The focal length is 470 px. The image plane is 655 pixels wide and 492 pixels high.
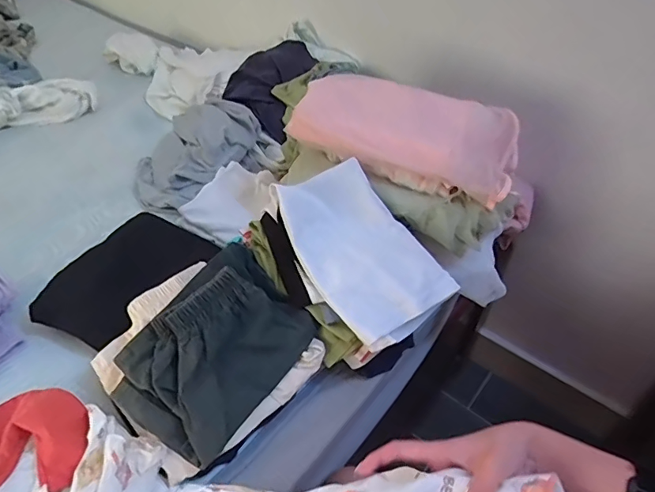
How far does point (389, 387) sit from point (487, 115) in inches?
17.97

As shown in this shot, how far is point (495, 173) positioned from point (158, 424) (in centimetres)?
51.9

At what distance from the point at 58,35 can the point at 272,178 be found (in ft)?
3.917

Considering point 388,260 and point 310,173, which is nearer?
point 388,260

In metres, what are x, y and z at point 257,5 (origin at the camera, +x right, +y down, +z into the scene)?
(-0.175, -0.605, 1.183)

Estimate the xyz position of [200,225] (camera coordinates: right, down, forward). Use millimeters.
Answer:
(-209, -33, 775)

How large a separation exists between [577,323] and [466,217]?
2.015 feet

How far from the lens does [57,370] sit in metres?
0.583

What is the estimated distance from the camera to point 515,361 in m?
1.204

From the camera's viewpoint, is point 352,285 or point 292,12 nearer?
point 352,285

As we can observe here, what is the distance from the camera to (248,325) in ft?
1.751

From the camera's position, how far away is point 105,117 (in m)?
1.069

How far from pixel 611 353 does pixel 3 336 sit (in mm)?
1203

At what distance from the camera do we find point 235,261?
1.927 ft

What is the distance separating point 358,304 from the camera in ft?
1.809

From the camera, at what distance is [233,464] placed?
51.6cm

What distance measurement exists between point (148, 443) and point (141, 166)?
583 millimetres

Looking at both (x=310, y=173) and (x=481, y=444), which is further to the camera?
(x=310, y=173)

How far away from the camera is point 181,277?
551mm

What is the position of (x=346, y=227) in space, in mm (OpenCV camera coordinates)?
(25, -25, 626)

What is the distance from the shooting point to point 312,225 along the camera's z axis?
593 mm

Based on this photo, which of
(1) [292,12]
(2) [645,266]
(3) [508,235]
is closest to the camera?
(3) [508,235]

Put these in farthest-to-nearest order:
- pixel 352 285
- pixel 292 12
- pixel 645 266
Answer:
pixel 292 12
pixel 645 266
pixel 352 285
